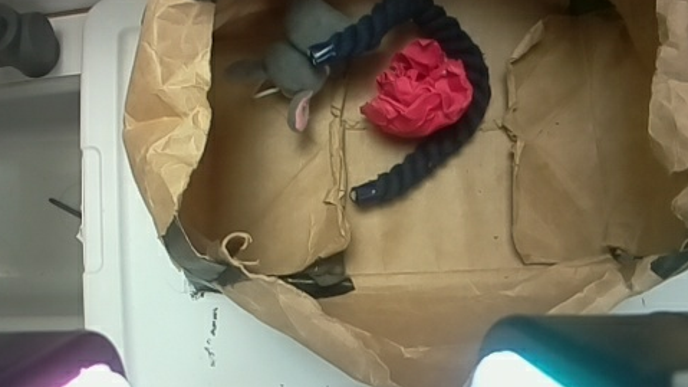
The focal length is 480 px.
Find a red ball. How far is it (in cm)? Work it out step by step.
Location: (420, 89)
Edges: (388, 134), (451, 57)
Size in pixels = √((451 - 388)² + (134 - 57)²) = 99 px
True size ≈ 5.3 cm
Depth = focal length × true size / size in pixels = 480 × 5.3 / 99 = 25.7 cm
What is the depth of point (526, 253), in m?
0.274
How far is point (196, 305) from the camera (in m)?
0.298
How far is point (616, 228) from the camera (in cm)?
26.2
